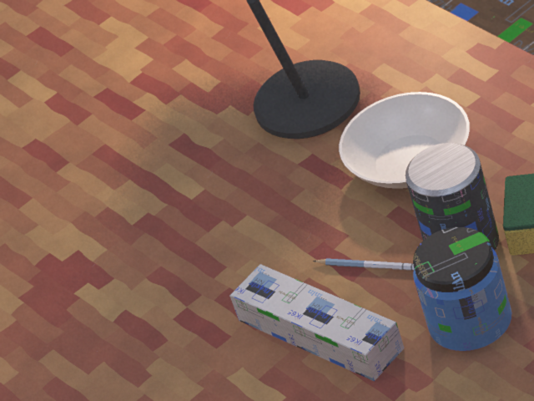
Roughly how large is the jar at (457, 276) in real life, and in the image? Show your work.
Real span ≈ 11.7 cm
Edges: (444, 229), (478, 348)
Span in the image = sqrt((478 - 444)^2 + (348 - 229)^2) = 124 px
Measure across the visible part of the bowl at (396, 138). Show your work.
Real span ≈ 13.0 cm
Edges: (353, 172), (450, 99)
Span in the image = sqrt((450 - 353)^2 + (172 - 99)^2) = 121 px
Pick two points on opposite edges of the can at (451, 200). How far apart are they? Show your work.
Real span ≈ 7.2 cm
Edges: (415, 210), (487, 191)
Span in the image = sqrt((487 - 415)^2 + (210 - 191)^2) = 74 px
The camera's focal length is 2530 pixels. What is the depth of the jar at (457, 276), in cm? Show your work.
Distance = focal length * real span / span in the image = 2530 * 11.7 / 124 = 238.7 cm
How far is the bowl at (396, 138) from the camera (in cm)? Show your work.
Distance = focal length * real span / span in the image = 2530 * 13.0 / 121 = 271.8 cm
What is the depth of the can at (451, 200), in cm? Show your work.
Distance = focal length * real span / span in the image = 2530 * 7.2 / 74 = 246.2 cm
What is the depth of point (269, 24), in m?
2.60
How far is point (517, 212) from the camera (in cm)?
247.6
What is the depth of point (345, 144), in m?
2.63
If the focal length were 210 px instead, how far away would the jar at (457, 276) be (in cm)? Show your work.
Distance = focal length * real span / span in the image = 210 * 11.7 / 124 = 19.8 cm
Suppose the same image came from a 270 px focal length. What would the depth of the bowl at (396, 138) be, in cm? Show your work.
Distance = focal length * real span / span in the image = 270 * 13.0 / 121 = 29.0 cm
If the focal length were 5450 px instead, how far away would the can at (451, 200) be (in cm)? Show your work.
Distance = focal length * real span / span in the image = 5450 * 7.2 / 74 = 530.3 cm
